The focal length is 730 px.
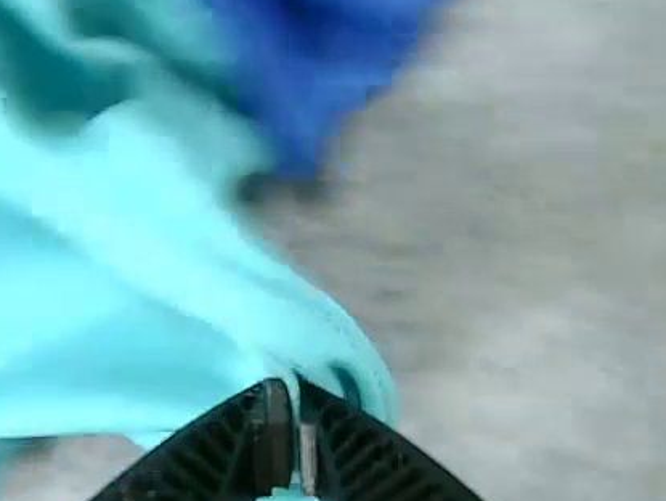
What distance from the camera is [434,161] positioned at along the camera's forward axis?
21.8 centimetres

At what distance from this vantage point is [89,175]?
0.175 metres

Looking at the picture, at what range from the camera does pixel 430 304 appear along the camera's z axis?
0.224 m

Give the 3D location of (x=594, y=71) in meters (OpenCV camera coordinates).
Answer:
(0.075, -0.051, 0.215)

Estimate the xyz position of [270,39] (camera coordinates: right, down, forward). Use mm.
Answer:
(-17, -57, 202)

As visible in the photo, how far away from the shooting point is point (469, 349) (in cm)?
22.6

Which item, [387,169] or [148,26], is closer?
[148,26]

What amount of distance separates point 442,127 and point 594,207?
0.169 ft

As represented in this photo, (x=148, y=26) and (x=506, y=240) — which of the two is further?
(x=506, y=240)

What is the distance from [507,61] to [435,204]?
0.148 ft

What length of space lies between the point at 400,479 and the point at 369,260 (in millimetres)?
124

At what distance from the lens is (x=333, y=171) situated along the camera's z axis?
21.8 centimetres

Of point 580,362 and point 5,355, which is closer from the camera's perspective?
point 5,355

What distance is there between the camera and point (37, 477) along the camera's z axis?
222 millimetres

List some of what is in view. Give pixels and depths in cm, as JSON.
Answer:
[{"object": "blue shirt", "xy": [310, 18], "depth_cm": 20.5}, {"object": "teal shirt", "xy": [21, 275], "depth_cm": 19.3}]

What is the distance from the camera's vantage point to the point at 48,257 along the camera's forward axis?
0.632 feet

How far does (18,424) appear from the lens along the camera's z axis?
0.187 m
